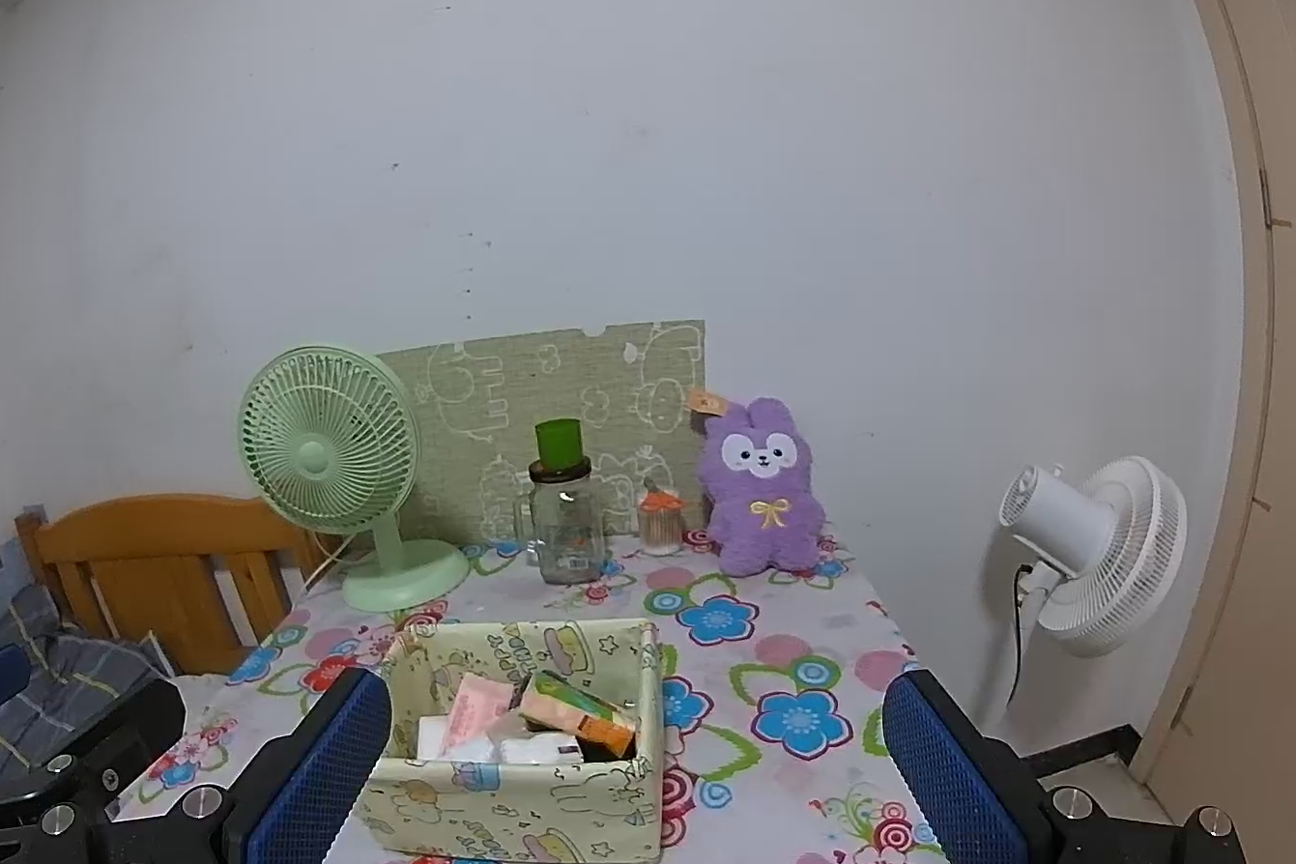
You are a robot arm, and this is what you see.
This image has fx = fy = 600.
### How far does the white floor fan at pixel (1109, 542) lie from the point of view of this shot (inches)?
23.8in

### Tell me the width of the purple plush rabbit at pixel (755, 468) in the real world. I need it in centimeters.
12.4cm

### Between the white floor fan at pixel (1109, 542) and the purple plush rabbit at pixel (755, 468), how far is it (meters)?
0.506m

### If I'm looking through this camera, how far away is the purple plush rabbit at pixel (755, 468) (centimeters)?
69.2cm

